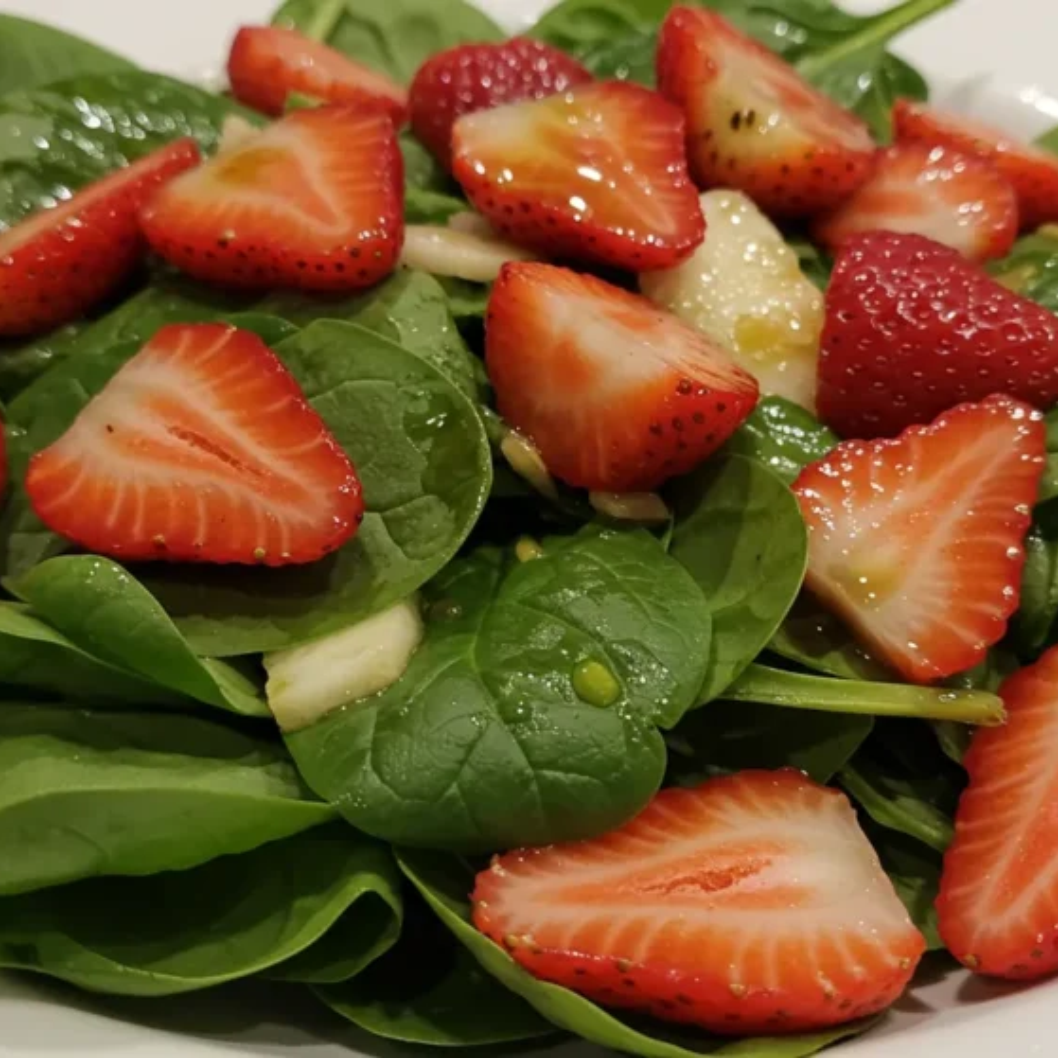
Question: Work out how long the red strawberry seen at (714, 909) is. In centimetres, please. Round it. Return JSON.
Answer: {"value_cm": 4}

Question: Range to the red strawberry seen at (714, 909)? In centimetres, please. Round it. Return JSON.
Answer: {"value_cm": 16}

